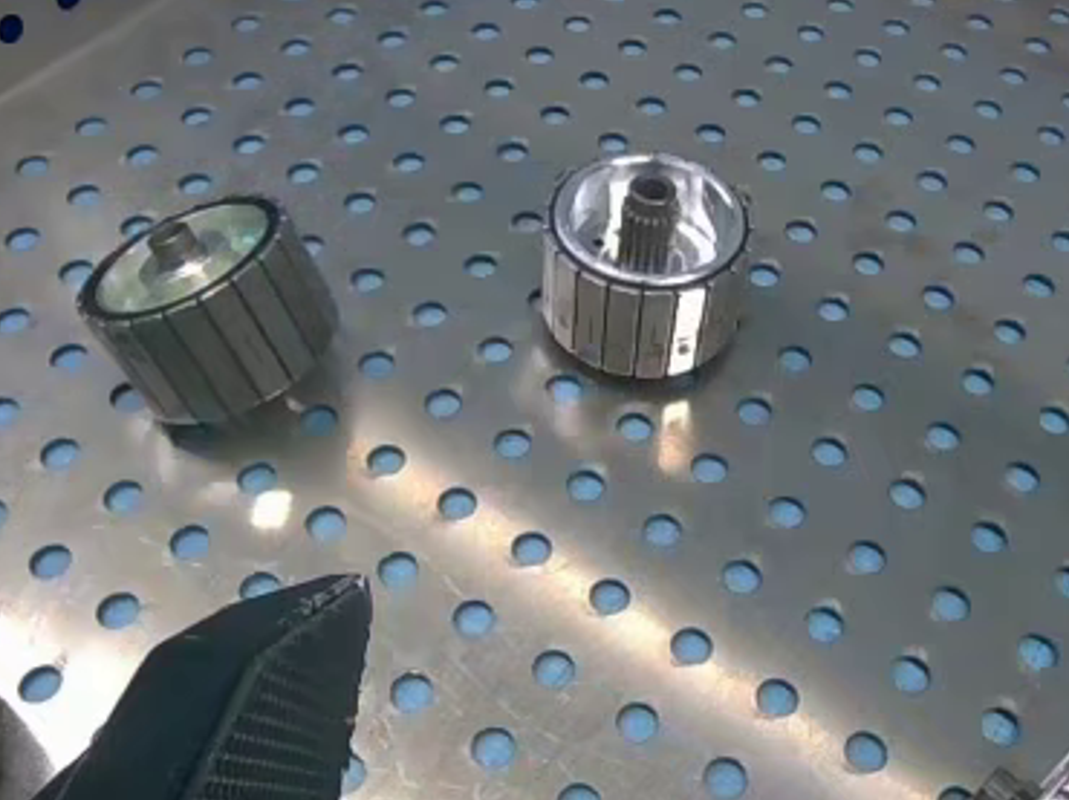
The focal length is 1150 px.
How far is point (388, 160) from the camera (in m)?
0.26
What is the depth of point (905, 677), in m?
0.20
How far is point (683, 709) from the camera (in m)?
0.19
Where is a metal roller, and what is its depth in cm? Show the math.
Pixel: (209, 307)
Edge pixels: (121, 366), (308, 257)
Apparent span = sqrt((308 - 121)^2 + (366 - 257)^2) = 216 px
Real span: about 3.7 cm
Depth = focal length * real span / apparent span = 1150 * 3.7 / 216 = 19.7 cm
